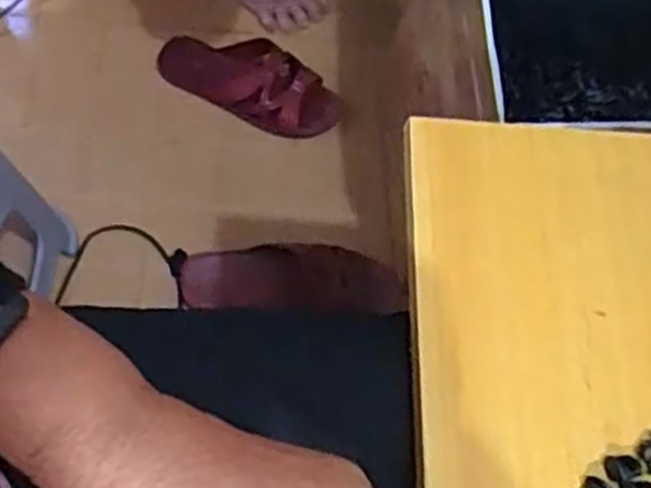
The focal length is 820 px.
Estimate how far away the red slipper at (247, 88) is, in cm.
101.4
